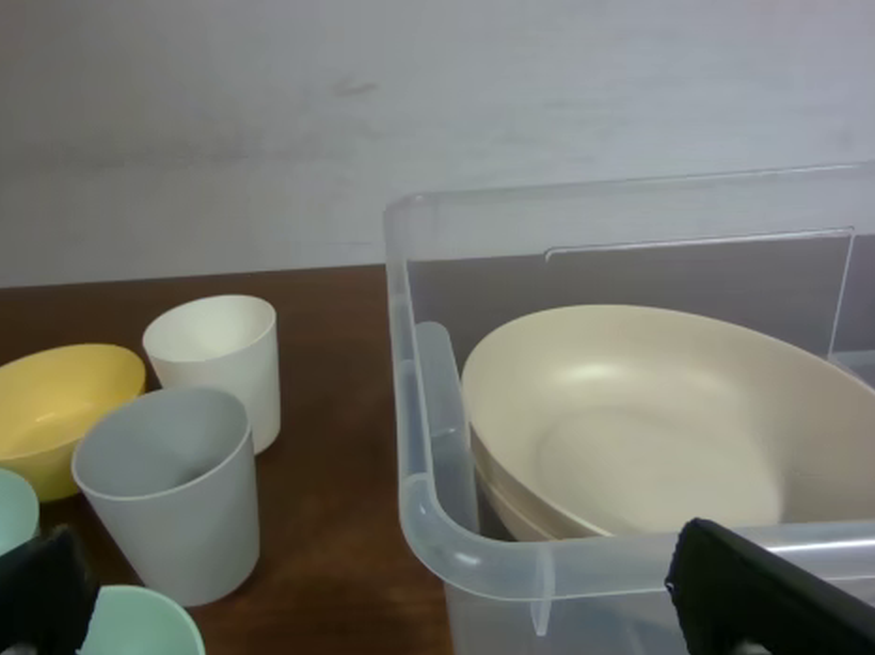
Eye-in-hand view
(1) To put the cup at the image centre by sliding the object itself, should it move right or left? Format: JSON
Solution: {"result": "right"}
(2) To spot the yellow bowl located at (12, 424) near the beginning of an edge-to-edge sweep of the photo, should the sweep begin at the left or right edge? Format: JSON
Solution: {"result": "left"}
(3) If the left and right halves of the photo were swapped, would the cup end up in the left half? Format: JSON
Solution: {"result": "no"}
